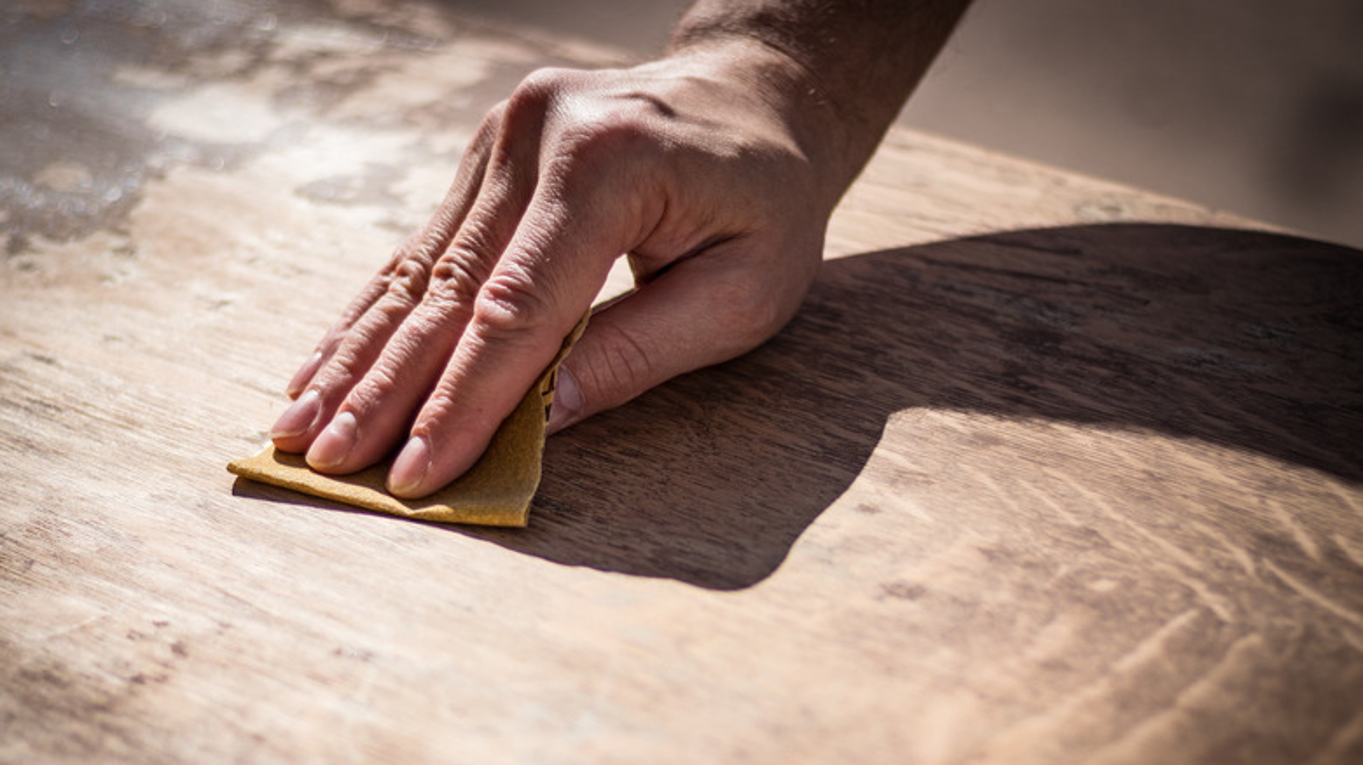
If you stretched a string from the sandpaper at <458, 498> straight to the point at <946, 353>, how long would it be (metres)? 0.180m
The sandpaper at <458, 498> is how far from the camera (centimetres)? 30.9cm
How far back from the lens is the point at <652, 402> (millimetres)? 356mm
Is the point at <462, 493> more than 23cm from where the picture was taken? Yes
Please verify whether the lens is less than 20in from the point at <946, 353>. Yes
